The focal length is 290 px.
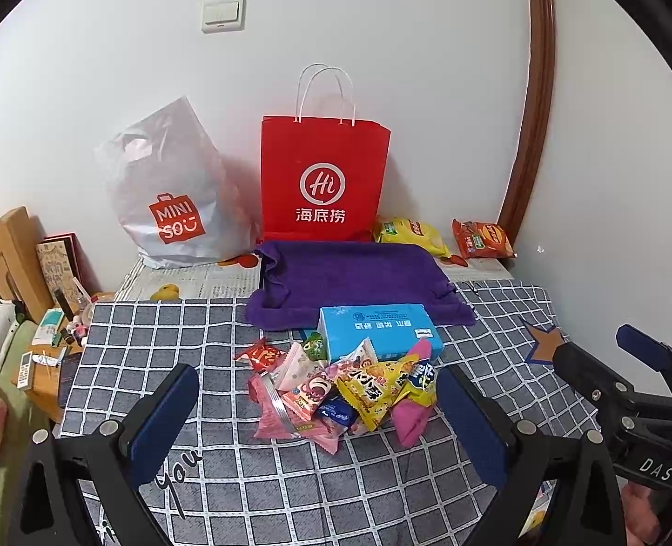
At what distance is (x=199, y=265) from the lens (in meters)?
0.52

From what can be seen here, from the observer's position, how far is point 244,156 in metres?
0.55

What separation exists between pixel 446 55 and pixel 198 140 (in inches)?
21.89

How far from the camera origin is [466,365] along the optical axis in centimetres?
39.4

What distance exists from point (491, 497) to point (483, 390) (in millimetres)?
163

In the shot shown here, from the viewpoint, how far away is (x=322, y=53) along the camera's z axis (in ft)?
1.47

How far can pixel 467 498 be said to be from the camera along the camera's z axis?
0.23 m

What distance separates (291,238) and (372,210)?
17.3 cm

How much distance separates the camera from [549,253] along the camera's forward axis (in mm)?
622

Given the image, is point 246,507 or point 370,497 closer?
point 246,507

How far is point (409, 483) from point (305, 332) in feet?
0.84

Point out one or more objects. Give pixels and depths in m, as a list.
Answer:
- blue box (379, 334): 0.353 m
- purple towel (351, 278): 0.536 m
- orange chip bag (481, 241): 0.685 m
- checked blanket (323, 483): 0.239 m
- grey plastic bag (170, 204): 0.429 m
- red paper bag (323, 180): 0.511 m

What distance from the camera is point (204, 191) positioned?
430 millimetres

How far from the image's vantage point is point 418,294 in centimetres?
51.8

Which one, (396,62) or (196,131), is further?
(396,62)

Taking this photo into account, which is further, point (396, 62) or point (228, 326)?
point (396, 62)

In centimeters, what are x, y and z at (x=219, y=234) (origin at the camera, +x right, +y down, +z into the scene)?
(-21.4, -7.2, 49.5)

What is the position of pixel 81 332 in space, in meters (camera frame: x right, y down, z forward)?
(-0.622, 0.140, 0.482)
